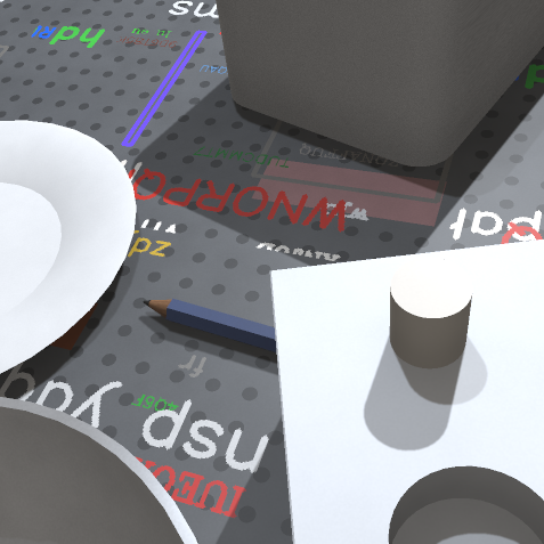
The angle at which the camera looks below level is 48 degrees.
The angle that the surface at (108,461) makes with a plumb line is 9 degrees.
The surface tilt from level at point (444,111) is 90 degrees.
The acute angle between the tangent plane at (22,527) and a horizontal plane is 49 degrees.
